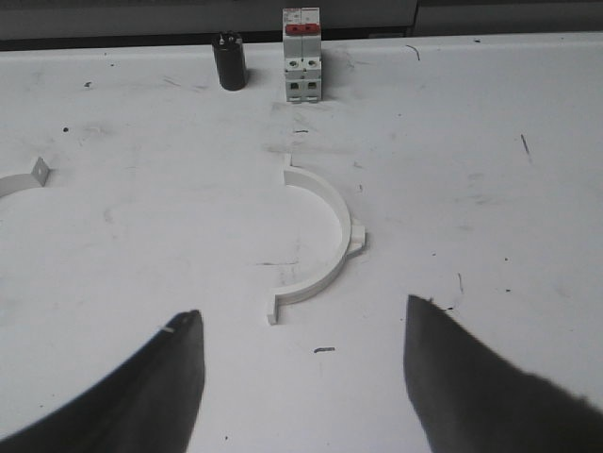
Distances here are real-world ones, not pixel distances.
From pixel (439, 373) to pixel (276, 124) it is 39.1 cm.
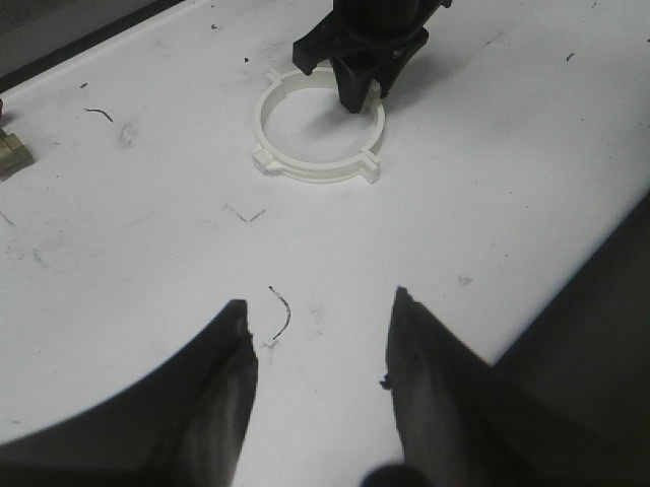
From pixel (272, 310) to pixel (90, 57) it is 34.2 cm.
